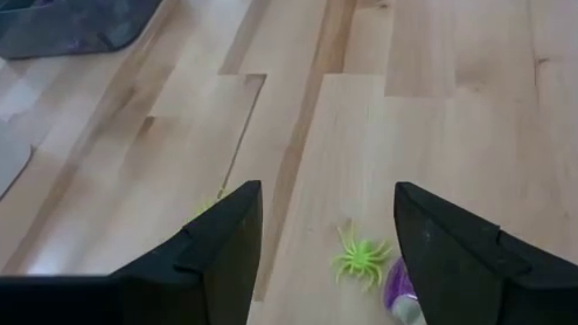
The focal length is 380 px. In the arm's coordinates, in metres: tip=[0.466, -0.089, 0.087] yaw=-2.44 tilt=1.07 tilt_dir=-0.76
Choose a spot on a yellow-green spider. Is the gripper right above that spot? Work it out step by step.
Yellow-green spider: pixel (362, 258)
Going straight down, the gripper lands at: (356, 294)
Gap right in the image ≈ 0.005 m
Gap up in the image ≈ 0.015 m
Image right, in the arm's axes = (cos(yaw), sin(yaw)) = (cos(-2.44), sin(-2.44)) = (-0.764, -0.645)
Image up, in the arm's axes = (-sin(yaw), cos(yaw)) = (0.645, -0.764)
Move = gap right × image right + gap up × image up = 0.005 × (-0.764, -0.645) + 0.015 × (0.645, -0.764) = (0.006, -0.015) m
Target = tip + move = (0.466, -0.089) + (0.006, -0.015) = (0.472, -0.104) m
Length of the move = √(0.006² + (-0.015)²) = 0.016 m
Lined up (within 0.02 m)? 0.016 < 0.02, so yes
